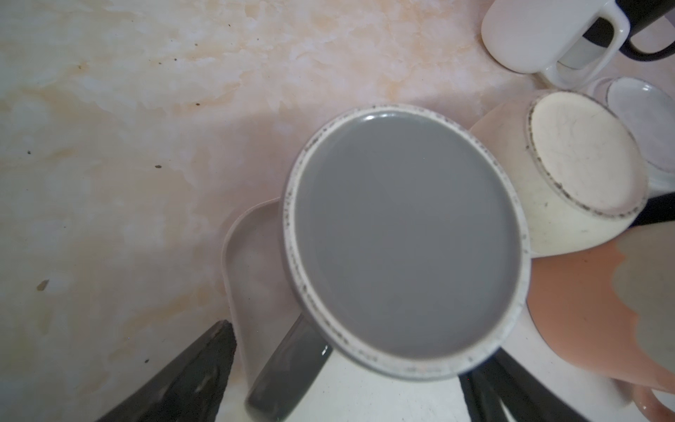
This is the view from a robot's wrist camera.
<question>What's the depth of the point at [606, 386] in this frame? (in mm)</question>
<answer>176</answer>
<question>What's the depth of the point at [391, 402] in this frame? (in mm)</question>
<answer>152</answer>
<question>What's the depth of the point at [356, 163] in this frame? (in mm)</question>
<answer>73</answer>
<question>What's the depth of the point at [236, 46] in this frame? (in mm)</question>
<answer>222</answer>
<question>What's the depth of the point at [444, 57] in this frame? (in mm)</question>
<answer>264</answer>
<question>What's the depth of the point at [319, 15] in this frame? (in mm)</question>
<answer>252</answer>
